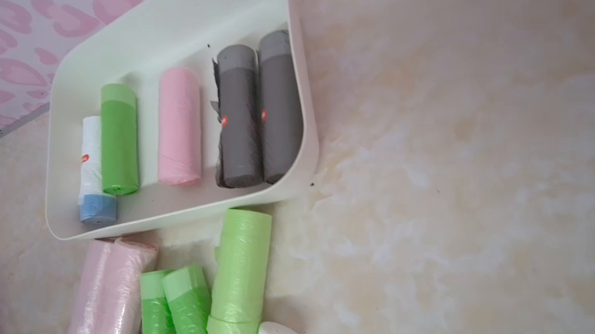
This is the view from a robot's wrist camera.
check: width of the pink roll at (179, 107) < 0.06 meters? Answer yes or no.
yes
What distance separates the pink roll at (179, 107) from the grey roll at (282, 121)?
I get 0.136 meters.
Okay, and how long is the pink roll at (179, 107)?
It comes to about 0.133 meters.
